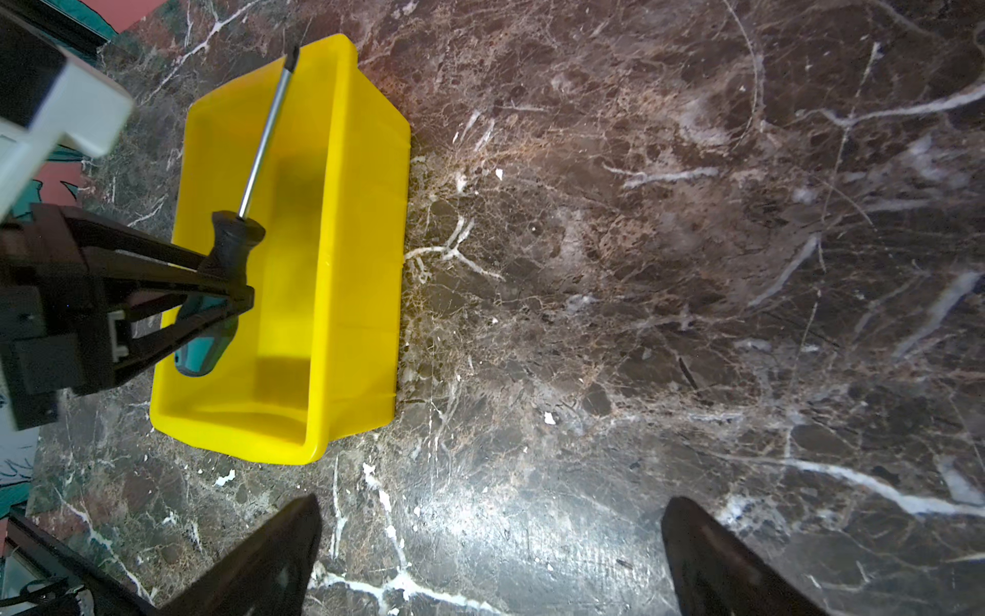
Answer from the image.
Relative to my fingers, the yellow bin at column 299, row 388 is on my left.
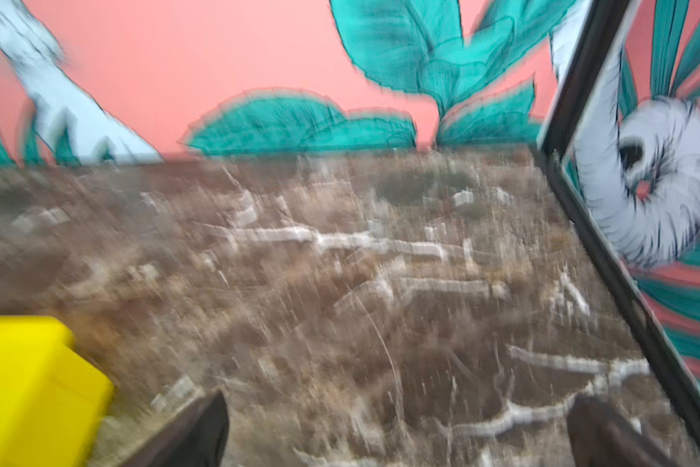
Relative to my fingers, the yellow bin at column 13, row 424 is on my left.
